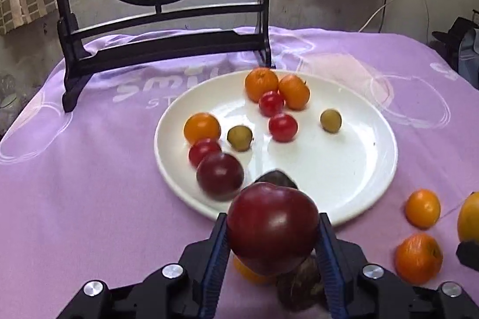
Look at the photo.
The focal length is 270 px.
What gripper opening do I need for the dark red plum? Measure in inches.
About 1.4 in, judging by the image.

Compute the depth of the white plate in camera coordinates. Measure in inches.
Depth: 10.8 in.

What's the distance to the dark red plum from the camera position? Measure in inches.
That's 3.8 in.

